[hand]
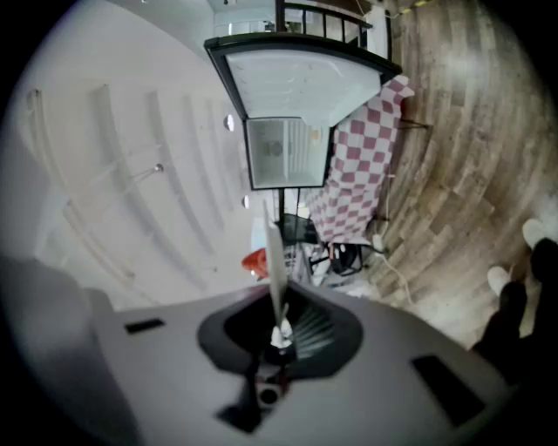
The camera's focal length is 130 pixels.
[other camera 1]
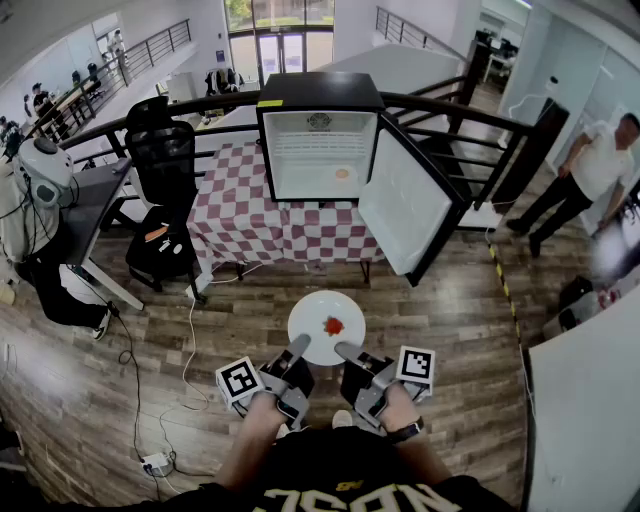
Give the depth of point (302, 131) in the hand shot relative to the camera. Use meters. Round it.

0.73 m.

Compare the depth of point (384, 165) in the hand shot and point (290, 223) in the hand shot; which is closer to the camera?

Point (384, 165) in the hand shot.

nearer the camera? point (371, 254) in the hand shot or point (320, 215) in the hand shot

Point (320, 215) in the hand shot.

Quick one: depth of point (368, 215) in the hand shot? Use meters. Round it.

0.85 m.

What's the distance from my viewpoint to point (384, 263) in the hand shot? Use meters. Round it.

1.13 m.

